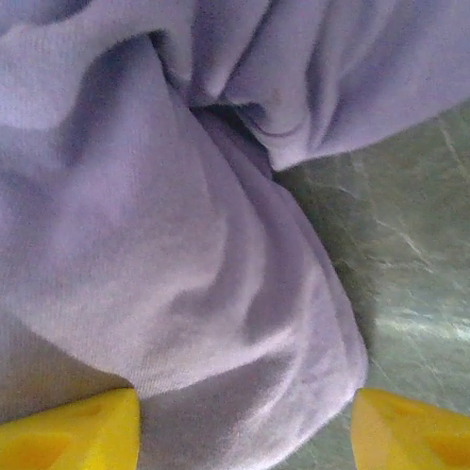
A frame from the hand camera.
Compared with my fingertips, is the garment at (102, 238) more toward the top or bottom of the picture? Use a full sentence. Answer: The garment at (102, 238) is nearer the top of the picture than the fingertips.
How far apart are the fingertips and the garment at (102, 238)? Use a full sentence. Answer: The gap from the gripper tips to the garment at (102, 238) is around 1.9 inches.
